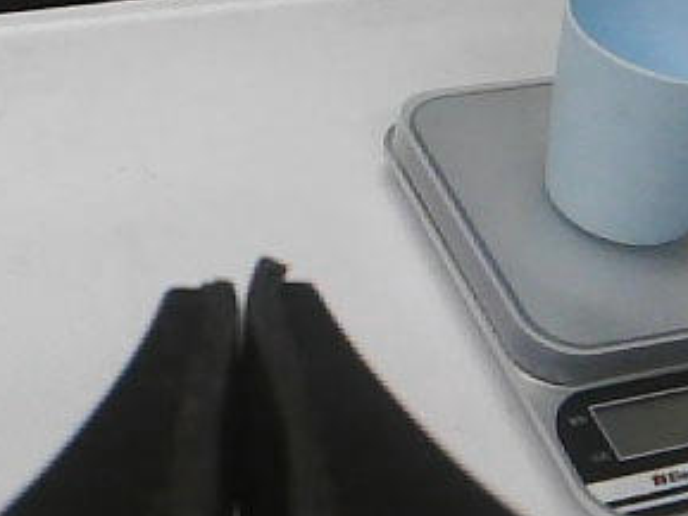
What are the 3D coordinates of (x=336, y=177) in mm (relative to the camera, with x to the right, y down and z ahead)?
(-3, -34, 502)

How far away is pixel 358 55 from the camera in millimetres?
566

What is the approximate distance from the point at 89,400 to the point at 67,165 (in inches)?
4.84

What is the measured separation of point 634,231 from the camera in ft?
1.41

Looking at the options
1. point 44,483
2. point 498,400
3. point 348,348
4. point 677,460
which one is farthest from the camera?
point 498,400

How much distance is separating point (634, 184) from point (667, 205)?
0.01m

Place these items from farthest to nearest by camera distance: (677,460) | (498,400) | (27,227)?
(27,227) → (498,400) → (677,460)

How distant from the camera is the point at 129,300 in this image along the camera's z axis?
0.44 metres

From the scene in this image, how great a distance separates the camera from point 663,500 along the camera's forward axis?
1.262ft

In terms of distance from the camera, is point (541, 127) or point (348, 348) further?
point (541, 127)

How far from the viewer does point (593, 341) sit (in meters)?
0.41

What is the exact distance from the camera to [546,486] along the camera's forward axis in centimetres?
40.5

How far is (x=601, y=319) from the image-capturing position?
16.23 inches

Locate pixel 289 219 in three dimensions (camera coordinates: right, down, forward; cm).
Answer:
(-2.2, -1.5, 48.0)

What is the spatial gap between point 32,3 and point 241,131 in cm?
14.5

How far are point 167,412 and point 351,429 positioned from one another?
0.044 feet

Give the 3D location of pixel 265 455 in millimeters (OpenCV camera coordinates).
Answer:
(-7, 16, 99)

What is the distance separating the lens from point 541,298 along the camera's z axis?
0.42m

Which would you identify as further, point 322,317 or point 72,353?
point 72,353

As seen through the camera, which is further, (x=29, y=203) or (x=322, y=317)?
(x=29, y=203)

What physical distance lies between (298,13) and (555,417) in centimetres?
26.8

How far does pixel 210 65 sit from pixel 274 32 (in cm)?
4.3

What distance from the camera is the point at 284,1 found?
592mm
